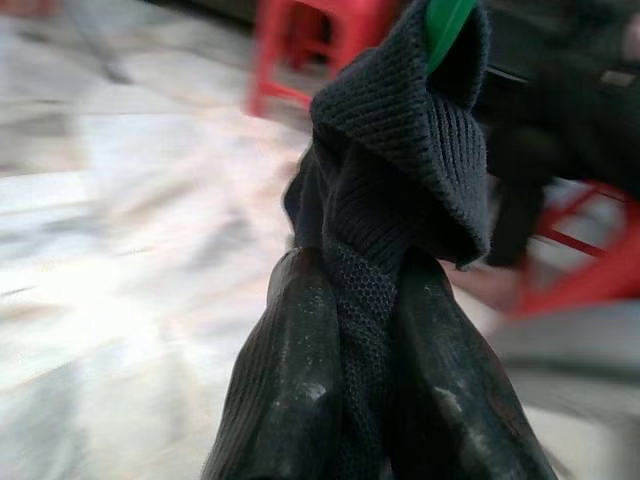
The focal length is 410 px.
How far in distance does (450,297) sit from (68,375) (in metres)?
0.908

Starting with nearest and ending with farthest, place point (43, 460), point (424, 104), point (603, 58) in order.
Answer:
point (424, 104), point (43, 460), point (603, 58)

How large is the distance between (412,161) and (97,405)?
0.885m

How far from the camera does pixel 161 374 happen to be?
80.4cm

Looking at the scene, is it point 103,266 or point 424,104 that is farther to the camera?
point 103,266

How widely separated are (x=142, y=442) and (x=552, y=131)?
1035mm

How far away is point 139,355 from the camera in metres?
0.813

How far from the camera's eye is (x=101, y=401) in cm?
75.8

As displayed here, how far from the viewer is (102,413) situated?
74.8 cm

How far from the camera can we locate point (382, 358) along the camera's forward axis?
0.207 feet

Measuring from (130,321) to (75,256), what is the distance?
0.210m

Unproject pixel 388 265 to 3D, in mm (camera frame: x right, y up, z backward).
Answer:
(11, -5, -68)

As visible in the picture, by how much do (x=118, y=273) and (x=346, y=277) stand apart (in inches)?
37.32

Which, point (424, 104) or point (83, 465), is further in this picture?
point (83, 465)

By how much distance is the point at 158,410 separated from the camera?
2.530 ft

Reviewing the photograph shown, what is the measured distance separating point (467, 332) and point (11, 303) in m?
1.023

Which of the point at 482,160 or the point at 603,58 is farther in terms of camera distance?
the point at 603,58

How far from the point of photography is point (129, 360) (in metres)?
0.805

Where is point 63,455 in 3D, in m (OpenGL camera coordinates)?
(-0.458, -0.380, -0.696)

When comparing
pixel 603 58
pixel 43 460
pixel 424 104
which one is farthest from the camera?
pixel 603 58

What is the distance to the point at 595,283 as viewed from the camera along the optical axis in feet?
2.808

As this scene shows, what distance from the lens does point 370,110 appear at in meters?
0.064

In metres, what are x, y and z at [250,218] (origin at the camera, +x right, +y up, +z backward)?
(-0.198, 0.051, -1.059)
